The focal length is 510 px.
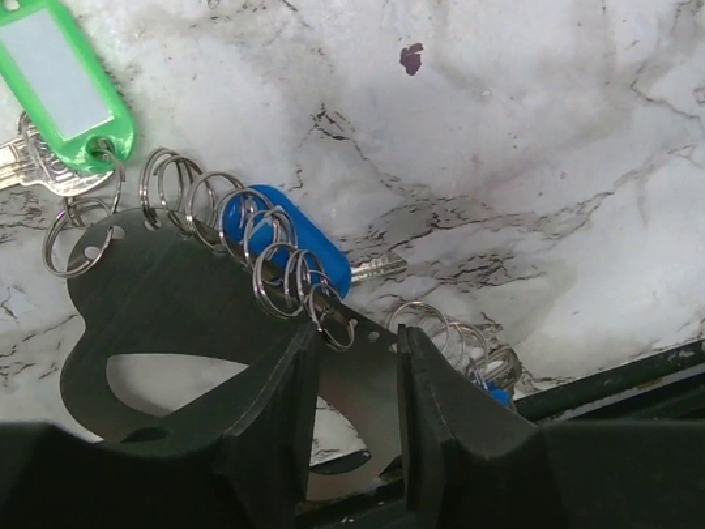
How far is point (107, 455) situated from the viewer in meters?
0.040

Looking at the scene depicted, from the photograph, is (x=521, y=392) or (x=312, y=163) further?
(x=521, y=392)

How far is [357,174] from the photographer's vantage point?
16.8cm

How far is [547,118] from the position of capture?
0.592 feet

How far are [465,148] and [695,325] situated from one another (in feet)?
0.499

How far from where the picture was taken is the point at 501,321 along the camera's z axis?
0.659ft

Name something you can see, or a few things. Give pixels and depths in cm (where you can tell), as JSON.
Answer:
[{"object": "green-tagged key", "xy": [50, 68], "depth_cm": 13.6}, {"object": "keyring", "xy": [154, 303]}, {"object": "black rail", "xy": [662, 368], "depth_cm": 23.6}, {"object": "blue-tagged key", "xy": [312, 238], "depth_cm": 16.6}]

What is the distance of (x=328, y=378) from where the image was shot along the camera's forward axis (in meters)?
0.180

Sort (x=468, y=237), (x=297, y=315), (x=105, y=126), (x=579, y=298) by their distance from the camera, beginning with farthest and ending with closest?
(x=579, y=298), (x=468, y=237), (x=297, y=315), (x=105, y=126)

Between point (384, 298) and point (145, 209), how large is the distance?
0.084 meters

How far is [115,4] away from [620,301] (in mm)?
212

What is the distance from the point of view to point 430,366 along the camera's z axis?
10.4 cm

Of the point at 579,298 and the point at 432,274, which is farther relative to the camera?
the point at 579,298

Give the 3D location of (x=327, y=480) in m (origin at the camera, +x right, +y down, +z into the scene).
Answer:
(-0.010, 0.085, 0.202)

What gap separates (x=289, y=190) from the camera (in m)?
0.164

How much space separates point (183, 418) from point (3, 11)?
11.8 cm

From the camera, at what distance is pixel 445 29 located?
0.532ft

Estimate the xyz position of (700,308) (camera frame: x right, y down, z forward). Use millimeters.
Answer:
(163, 21, 229)
